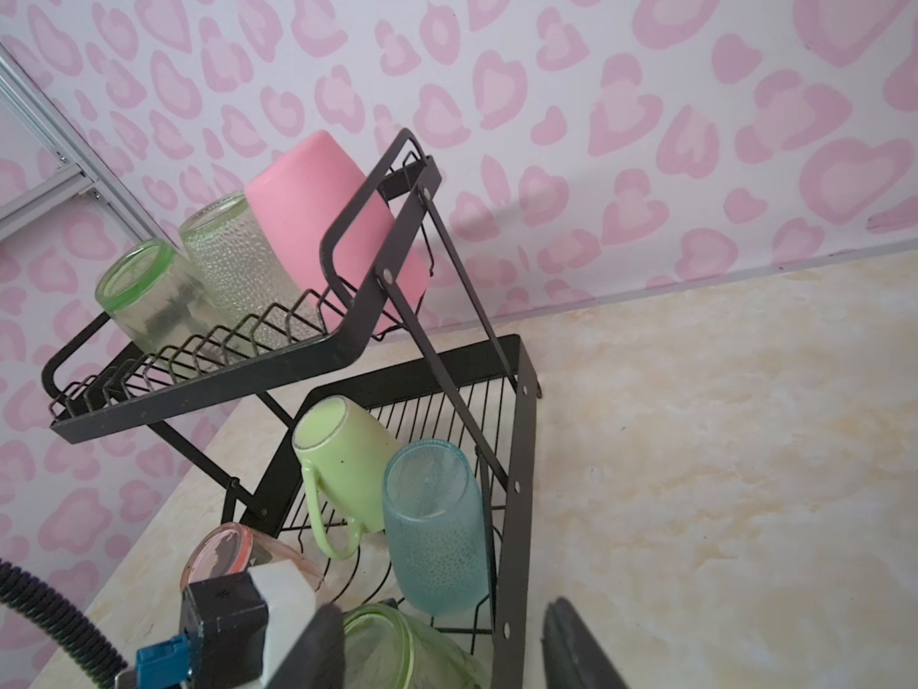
Q1. Determine whether the dish rack @ <513, 524> is within 9.9 cm of the end-effector fingertips. Reply YES or NO.
A1. NO.

